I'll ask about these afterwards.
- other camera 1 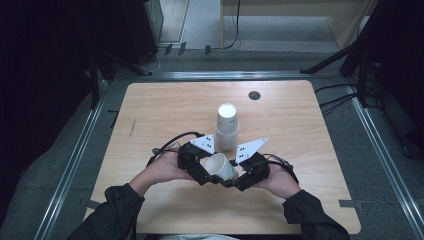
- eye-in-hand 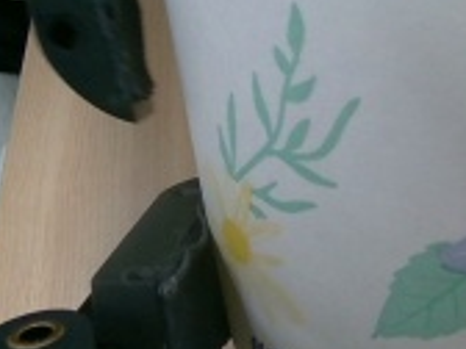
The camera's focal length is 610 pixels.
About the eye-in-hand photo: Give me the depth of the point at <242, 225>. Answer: 6.9 cm.
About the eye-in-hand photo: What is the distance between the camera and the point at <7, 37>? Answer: 31.0 cm.
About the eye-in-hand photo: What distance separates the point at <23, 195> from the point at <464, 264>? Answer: 21.3 cm.
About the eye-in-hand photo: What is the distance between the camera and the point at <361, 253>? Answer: 6.1 cm.
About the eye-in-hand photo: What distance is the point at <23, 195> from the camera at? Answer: 24.7 cm.
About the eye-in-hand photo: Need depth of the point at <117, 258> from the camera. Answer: 7.6 cm.
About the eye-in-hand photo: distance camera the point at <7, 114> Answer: 30.0 cm.
